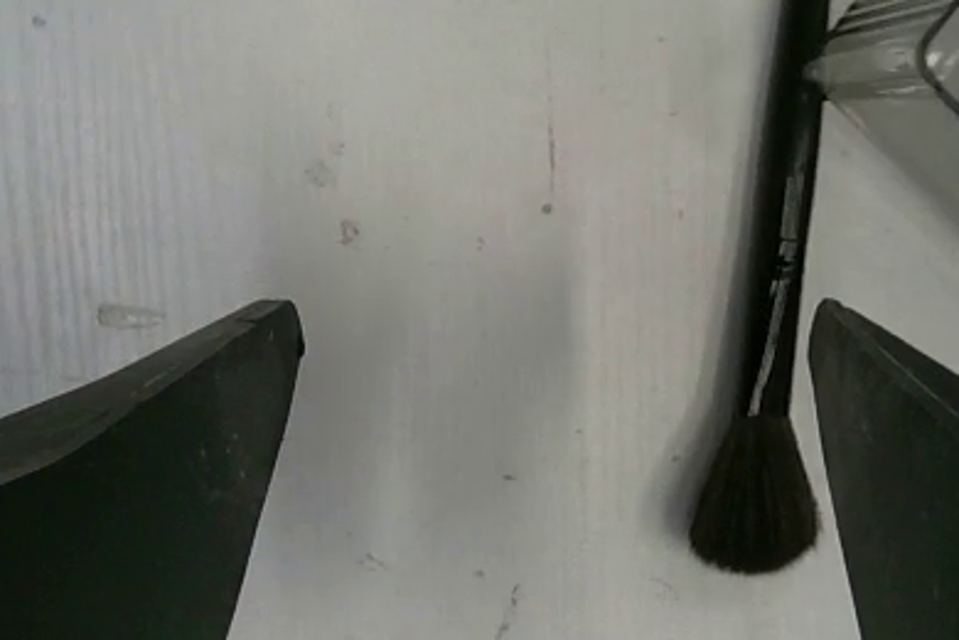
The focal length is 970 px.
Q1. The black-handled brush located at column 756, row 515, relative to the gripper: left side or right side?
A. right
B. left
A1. A

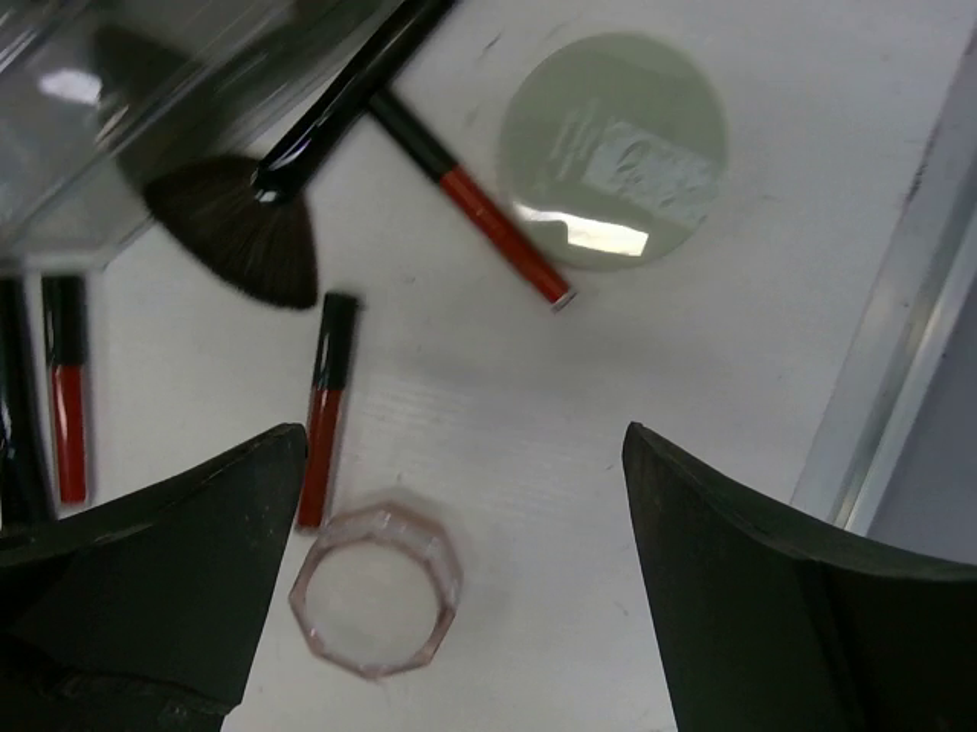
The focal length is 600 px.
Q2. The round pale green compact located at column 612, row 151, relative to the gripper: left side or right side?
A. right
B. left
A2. A

